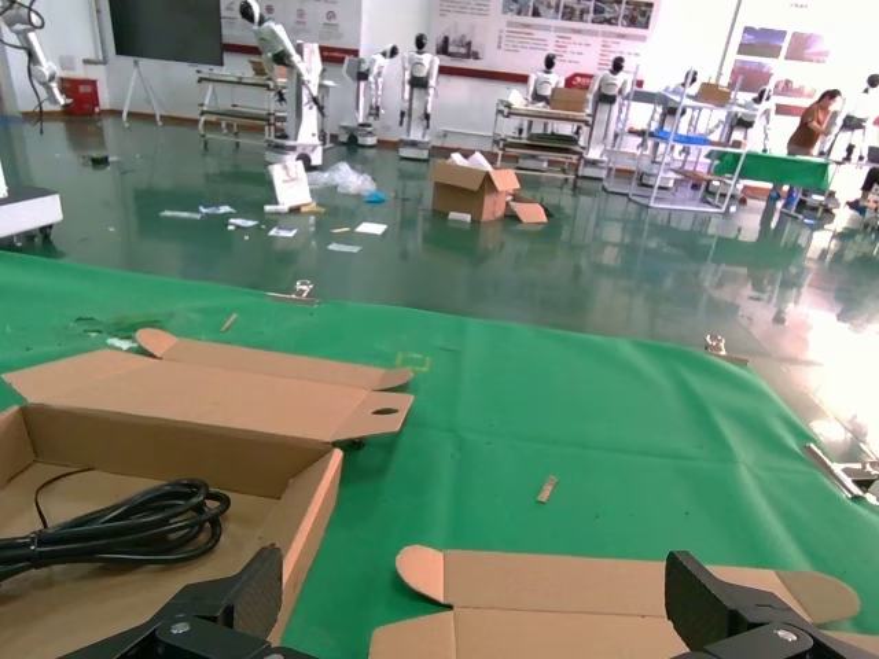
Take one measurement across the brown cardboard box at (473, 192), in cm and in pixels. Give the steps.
Physical span ≈ 55.8 cm
Opposite edges: (435, 187), (505, 197)
Span in pixels = √((505 − 435)² + (197 − 187)²) = 71 px
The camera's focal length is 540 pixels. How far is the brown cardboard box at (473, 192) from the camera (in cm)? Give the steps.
Depth = focal length × physical span / span in pixels = 540 × 55.8 / 71 = 424.4 cm
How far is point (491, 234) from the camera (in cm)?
391.8
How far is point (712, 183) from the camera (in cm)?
552.5
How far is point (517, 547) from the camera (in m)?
0.387
